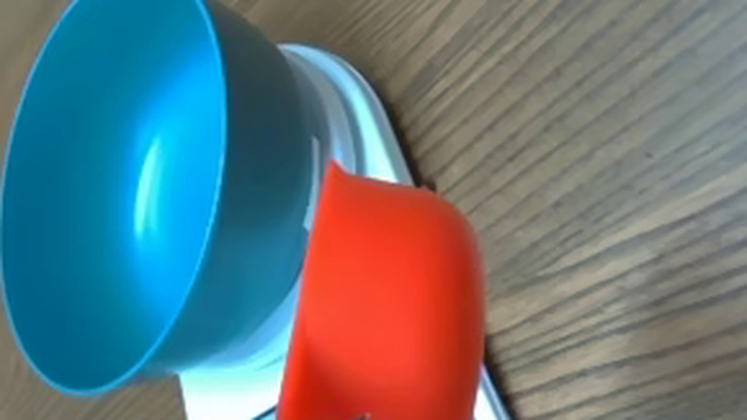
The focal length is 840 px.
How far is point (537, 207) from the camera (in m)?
0.298
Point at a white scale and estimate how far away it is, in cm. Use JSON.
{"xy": [233, 390], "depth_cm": 36.8}
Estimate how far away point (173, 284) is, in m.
0.384
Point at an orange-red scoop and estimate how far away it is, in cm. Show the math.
Location: (392, 297)
Opposite edges: (291, 337), (478, 371)
Size in pixels = sqrt((478 - 291)^2 + (371 - 337)^2) = 190 px
Physical size ≈ 3.0 cm
Depth = focal length * physical size / size in pixels = 840 * 3.0 / 190 = 13.3 cm
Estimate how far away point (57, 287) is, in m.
0.377
